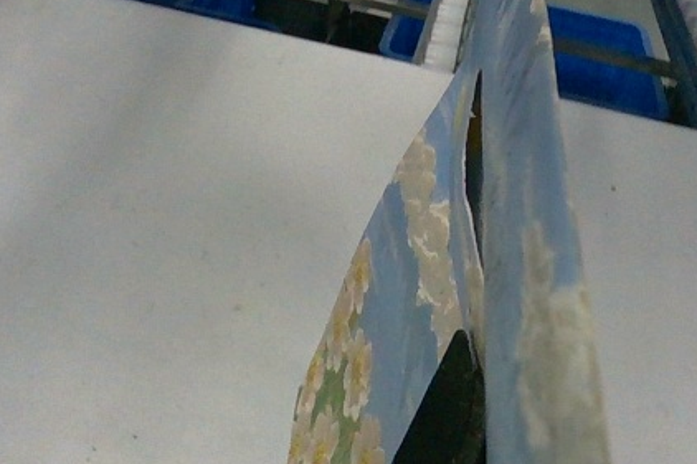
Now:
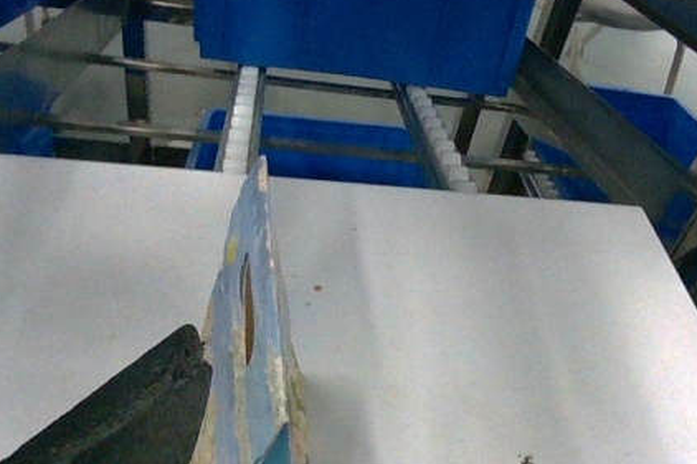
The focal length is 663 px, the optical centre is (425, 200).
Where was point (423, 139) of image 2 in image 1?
[690, 49]
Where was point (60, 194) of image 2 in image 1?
[207, 68]
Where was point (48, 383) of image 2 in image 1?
[138, 365]
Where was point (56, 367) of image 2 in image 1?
[154, 340]
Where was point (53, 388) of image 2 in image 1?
[143, 376]
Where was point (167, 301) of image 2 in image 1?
[322, 260]
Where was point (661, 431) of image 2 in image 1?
out of view
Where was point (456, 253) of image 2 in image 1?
out of view
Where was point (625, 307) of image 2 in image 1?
out of view
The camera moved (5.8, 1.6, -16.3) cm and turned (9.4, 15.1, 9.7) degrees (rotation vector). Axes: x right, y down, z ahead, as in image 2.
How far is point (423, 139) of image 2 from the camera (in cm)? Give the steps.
Match in image 1: (690, 49)
Lens distortion: small
With the camera's turn undone = (690, 49) rotated by (-9.4, -15.1, -9.7) degrees = (482, 141)
Disparity in x = 482 - 423 = 59 px
Pixels from centre = 482 - 425 = 57 px
Depth = (focal length * move right - pixels from centre * move ahead) / disparity = (663 * 5.8 - 57 * (-16.3)) / 59 = (3845.4 - (-929.1)) / 59 = 4774.5 / 59 = 80.9 cm
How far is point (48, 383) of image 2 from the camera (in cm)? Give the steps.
Match in image 1: (138, 365)
Lens distortion: small
With the camera's turn undone = (138, 365) rotated by (-9.4, -15.1, -9.7) degrees = (-80, 604)
Disparity in y = 604 - 383 = 221 px
Pixels from centre = 604 - 200 = 404 px
Depth = (focal length * move down - pixels from centre * move ahead) / disparity = (663 * 1.6 - 404 * (-16.3)) / 221 = (1060.8 - (-6585.2)) / 221 = 7646 / 221 = 34.6 cm
